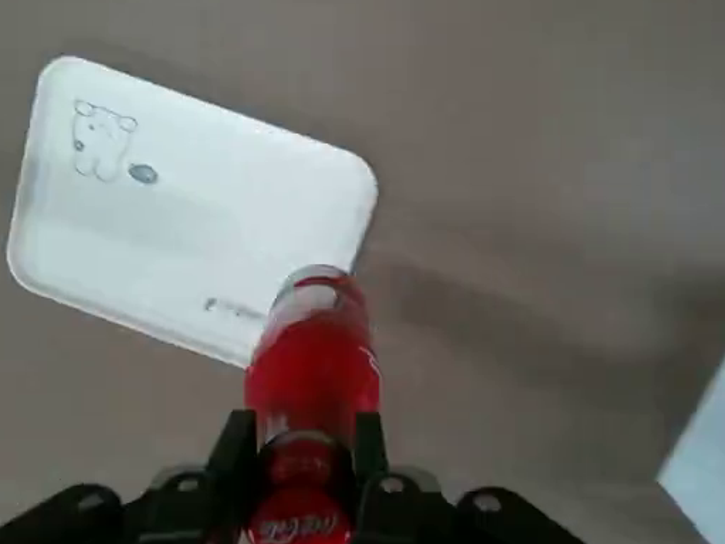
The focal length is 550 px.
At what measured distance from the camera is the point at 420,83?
18.00 inches

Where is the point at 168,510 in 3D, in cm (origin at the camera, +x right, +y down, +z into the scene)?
(-3.5, 4.3, 9.9)

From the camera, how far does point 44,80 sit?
0.46 metres

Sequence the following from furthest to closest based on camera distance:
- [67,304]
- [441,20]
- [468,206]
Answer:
[67,304] → [468,206] → [441,20]

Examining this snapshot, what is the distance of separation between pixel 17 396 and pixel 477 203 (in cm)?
49.4

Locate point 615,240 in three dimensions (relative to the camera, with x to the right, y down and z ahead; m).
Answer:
(0.218, -0.027, 0.485)

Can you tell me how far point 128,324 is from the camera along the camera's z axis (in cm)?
51.8

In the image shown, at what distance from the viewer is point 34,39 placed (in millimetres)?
457

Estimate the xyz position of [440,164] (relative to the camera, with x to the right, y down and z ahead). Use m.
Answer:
(0.066, -0.092, 0.474)

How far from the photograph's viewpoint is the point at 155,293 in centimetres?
50.9

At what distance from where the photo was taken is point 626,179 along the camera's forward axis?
0.47m

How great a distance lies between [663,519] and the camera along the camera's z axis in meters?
0.55

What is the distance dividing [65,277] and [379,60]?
0.35 metres

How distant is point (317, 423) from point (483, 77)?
1.235 ft

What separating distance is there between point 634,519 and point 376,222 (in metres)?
0.39

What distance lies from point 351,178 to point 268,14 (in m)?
0.15

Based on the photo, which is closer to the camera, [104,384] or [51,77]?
[51,77]

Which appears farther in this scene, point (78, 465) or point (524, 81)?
point (78, 465)

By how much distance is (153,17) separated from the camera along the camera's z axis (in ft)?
1.48

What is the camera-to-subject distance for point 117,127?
0.47m

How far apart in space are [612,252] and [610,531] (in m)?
0.29

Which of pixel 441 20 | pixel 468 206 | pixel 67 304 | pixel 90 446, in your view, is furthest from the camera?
pixel 90 446

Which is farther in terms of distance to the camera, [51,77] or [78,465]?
[78,465]
